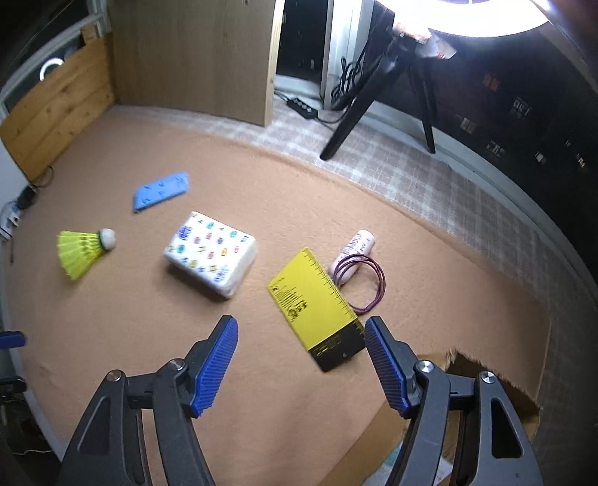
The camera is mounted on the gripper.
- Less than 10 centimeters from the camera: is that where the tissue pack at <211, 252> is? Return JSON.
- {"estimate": false}
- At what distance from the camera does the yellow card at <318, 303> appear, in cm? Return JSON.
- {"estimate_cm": 18.7}
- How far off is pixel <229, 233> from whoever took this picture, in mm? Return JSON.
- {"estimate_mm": 194}
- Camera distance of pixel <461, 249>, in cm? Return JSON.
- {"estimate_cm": 22.7}
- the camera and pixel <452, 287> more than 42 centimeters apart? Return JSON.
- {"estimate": false}
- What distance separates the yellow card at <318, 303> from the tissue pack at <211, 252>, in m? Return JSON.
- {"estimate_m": 0.099}
